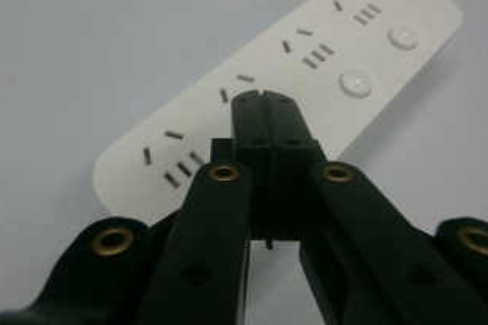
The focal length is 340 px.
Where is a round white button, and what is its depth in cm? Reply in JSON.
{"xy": [355, 82], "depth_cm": 15.8}
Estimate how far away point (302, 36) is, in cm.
17.1
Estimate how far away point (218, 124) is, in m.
0.145
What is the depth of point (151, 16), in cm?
21.5
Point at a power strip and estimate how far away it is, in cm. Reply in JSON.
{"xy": [339, 55], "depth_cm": 16.7}
